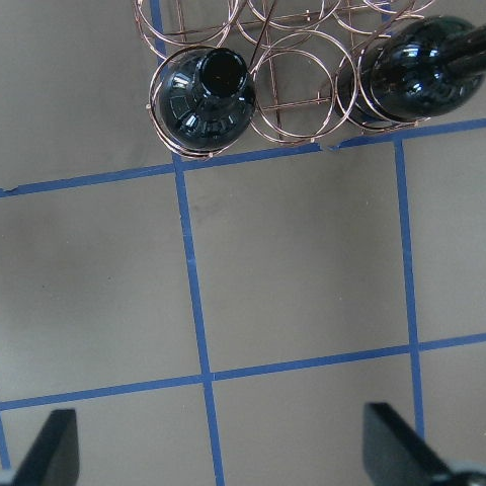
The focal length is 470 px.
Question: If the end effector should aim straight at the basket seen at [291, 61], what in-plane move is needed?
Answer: Move the gripper 0.101 meters to the right and 0.218 meters up.

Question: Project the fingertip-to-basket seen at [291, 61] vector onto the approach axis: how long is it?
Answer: 0.353 meters forward.

